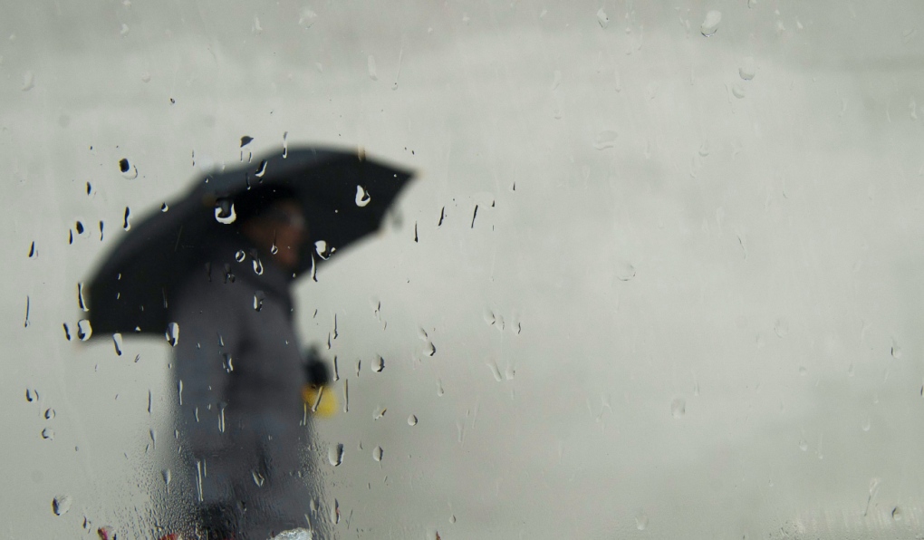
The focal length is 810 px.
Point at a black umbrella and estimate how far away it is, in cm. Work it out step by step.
Location: (206, 211)
Opposite edges: (91, 291), (409, 172)
Apparent size = sqrt((409 - 91)^2 + (291 - 172)^2) = 340 px
Physical size: about 102.0 cm
Depth = focal length * physical size / apparent size = 810 * 102.0 / 340 = 243.0 cm
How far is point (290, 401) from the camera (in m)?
2.42
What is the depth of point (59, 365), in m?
2.31
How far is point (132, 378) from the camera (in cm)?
233.8
